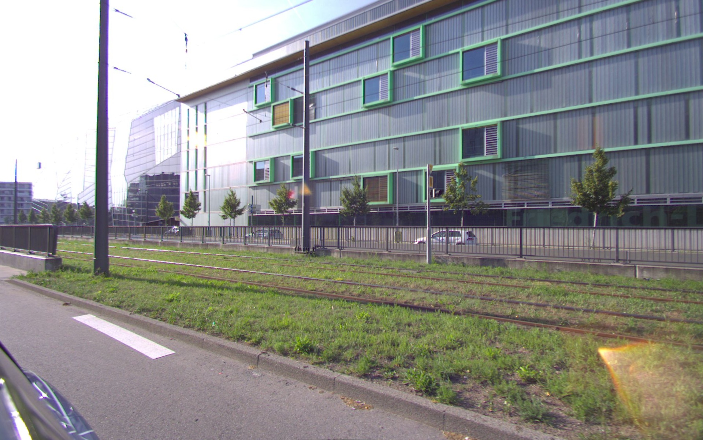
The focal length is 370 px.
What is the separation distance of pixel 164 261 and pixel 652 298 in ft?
50.7

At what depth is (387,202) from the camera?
39.0m

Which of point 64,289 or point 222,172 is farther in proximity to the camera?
point 222,172

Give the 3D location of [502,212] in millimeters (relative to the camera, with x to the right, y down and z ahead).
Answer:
(15763, -591, 36716)

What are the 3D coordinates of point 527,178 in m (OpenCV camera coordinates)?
(15.74, -3.36, 31.60)

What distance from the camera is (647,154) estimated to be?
2688 centimetres

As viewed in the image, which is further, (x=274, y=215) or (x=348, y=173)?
(x=274, y=215)

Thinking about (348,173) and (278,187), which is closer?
(348,173)

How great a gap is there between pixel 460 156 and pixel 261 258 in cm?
2417

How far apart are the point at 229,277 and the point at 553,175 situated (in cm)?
2938

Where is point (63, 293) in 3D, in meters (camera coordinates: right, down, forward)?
(-5.94, 1.54, 7.69)

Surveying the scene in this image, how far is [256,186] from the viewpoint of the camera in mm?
52385

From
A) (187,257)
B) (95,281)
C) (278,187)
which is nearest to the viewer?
(95,281)

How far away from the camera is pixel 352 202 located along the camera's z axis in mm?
35691

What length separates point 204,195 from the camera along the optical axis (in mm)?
60527

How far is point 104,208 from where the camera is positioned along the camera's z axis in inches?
395

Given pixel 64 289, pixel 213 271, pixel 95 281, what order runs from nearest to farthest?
pixel 64 289 < pixel 95 281 < pixel 213 271

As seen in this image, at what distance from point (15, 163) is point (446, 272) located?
190 ft

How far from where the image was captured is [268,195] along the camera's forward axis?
51.4 metres

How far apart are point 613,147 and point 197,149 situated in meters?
57.7

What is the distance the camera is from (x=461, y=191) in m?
30.9

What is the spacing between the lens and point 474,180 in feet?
94.8

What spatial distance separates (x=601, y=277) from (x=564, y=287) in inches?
140
